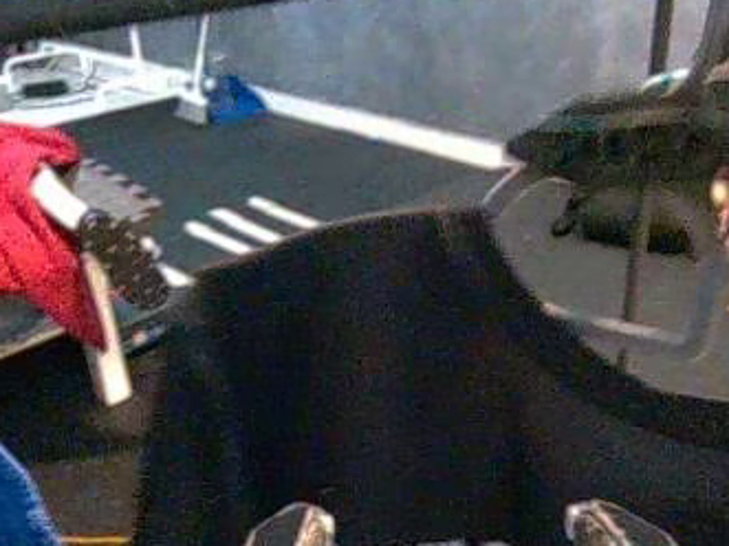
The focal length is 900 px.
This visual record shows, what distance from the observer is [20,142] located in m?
1.28

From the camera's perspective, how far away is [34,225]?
1.21m

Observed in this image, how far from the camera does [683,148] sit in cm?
25.9

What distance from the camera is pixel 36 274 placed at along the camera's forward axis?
3.897 ft

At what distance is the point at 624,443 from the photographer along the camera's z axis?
25.2 centimetres

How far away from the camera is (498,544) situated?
0.31 meters

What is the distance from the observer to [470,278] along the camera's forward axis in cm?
29.4

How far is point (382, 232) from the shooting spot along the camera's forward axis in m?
0.30
